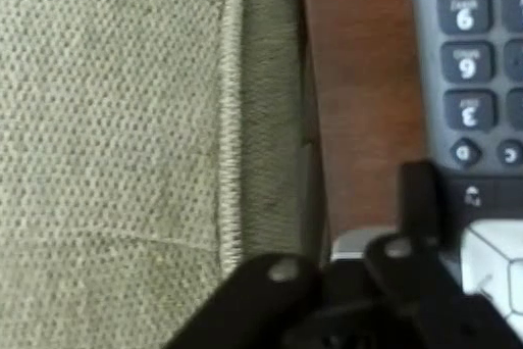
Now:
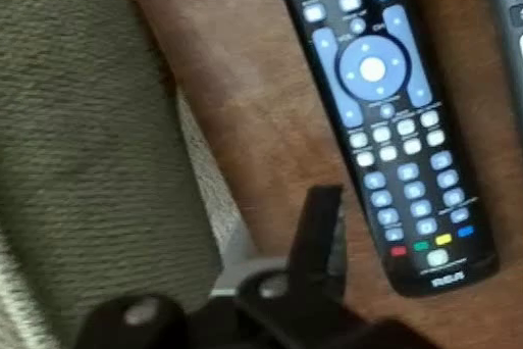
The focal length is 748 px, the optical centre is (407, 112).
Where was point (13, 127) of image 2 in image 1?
[249, 161]
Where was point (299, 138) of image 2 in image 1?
hidden
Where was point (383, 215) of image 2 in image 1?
hidden
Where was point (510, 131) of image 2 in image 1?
out of view
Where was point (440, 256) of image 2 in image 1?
hidden
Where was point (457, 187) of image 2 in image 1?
out of view
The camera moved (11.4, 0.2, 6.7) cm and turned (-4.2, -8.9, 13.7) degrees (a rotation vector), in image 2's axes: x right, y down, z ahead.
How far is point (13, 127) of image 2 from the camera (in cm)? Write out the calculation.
Same point in image 1: (249, 161)
Lens distortion: small
Without the rotation = (249, 161) rotated by (4.2, 8.9, -13.7) degrees = (376, 128)
Disparity in x = 376 - 13 = 363 px
Pixels from centre = 376 - 407 = -31 px
Depth = (focal length * move right - pixels from centre * move ahead) / disparity = (748 * 11.4 - (-31) * 6.7) / 363 = (8527.2 - (-207.7)) / 363 = 8734.9 / 363 = 24.1 cm
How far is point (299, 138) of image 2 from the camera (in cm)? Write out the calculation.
Same point in image 1: hidden, so can't triangulate
Estimated depth ≈ 33.5 cm
